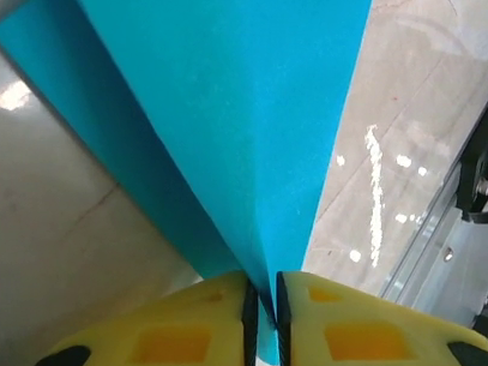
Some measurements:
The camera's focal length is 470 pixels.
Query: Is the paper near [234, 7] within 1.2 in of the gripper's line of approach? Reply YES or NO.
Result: NO
